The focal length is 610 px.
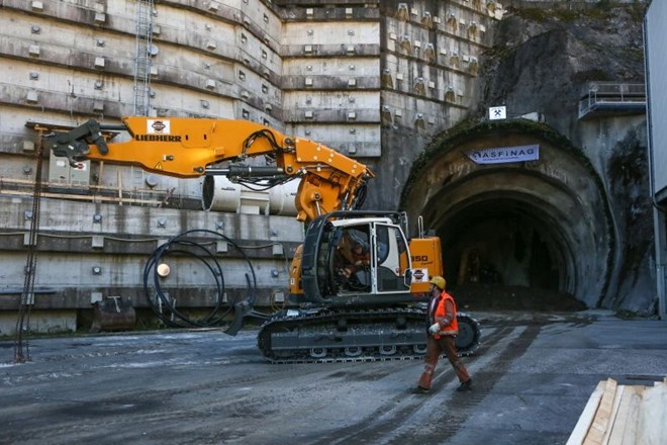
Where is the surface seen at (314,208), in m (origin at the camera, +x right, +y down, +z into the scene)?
(-0.39, -0.28, 12.55)

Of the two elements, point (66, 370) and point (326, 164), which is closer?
point (66, 370)

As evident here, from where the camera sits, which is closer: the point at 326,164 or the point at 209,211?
the point at 326,164

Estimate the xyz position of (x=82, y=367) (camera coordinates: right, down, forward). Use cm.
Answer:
(-438, 253, 1056)

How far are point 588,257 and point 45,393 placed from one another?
2621cm

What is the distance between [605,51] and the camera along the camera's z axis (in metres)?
28.5

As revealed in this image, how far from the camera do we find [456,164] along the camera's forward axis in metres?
28.2

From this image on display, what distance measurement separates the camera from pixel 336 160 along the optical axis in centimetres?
1239

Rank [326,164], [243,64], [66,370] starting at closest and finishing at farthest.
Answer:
[66,370]
[326,164]
[243,64]

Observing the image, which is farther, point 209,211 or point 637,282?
point 637,282

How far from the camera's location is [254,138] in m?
12.0

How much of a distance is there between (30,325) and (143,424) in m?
12.2

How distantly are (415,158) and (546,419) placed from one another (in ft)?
68.8

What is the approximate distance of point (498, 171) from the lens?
29.2 metres

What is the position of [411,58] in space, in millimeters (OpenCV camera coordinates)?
(3607, -7564, 27875)

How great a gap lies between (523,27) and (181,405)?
28237mm

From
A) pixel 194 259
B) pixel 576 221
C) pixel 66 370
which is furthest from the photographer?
pixel 576 221

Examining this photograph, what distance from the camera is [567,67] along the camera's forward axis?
2748 centimetres

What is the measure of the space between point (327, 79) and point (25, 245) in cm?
1439

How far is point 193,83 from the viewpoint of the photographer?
2192 cm

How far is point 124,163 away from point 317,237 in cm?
385

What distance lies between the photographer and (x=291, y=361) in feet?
36.7

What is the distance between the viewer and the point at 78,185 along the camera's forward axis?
18.5 m
